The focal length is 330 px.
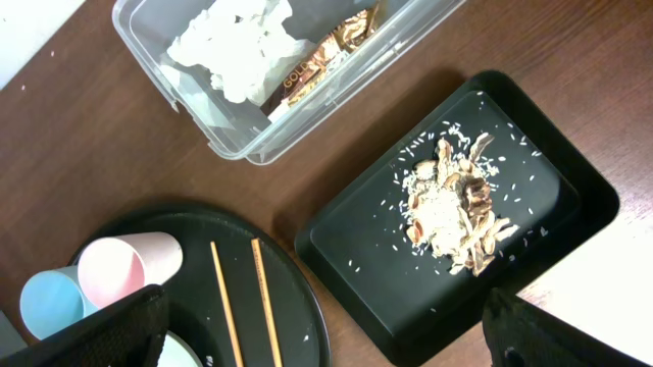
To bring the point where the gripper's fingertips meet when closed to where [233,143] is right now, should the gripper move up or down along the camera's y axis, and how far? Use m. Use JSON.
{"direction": "up", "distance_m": 0.070}

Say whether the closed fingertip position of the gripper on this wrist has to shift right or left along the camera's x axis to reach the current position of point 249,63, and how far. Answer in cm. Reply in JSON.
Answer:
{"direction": "left", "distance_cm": 7.8}

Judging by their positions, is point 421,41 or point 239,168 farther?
point 239,168

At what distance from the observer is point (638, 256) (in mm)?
336

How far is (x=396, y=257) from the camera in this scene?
370mm

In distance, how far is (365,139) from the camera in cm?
37.2

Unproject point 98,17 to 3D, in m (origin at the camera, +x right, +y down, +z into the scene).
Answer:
(-0.292, -0.214, 0.424)

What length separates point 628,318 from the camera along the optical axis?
1.114 feet

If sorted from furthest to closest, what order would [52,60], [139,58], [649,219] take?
[52,60]
[649,219]
[139,58]

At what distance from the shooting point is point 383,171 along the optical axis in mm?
368

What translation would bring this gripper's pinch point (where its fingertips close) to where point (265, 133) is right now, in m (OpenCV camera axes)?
(-0.048, -0.077, 0.184)

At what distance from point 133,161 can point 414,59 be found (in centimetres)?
36.3

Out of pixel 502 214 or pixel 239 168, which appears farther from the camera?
pixel 239 168

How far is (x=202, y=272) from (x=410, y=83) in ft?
1.081

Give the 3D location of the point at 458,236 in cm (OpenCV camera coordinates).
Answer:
(14.6, 5.8, 35.7)

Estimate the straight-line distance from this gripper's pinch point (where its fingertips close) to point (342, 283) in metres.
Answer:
0.292

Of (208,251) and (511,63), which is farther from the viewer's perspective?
(208,251)

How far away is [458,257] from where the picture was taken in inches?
14.12

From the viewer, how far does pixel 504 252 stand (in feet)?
1.155

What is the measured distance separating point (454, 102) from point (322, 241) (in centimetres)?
20.8

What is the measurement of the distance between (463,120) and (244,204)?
0.869 ft

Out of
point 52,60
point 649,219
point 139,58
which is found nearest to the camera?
point 139,58

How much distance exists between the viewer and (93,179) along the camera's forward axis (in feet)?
1.406

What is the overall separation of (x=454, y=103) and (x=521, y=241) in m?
0.163

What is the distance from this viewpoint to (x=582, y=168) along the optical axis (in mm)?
314

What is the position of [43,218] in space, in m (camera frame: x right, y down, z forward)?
(-0.378, 0.049, 0.442)

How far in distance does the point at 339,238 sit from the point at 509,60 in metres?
0.264
